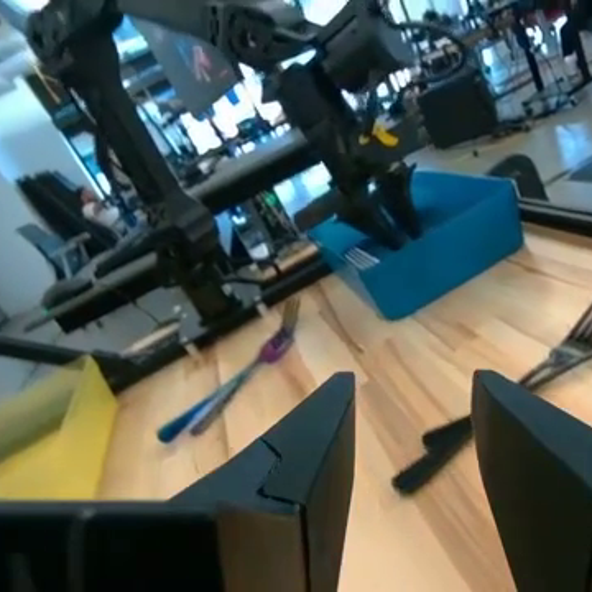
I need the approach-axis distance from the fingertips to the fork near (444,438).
20.1 centimetres

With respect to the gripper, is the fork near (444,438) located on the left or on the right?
right

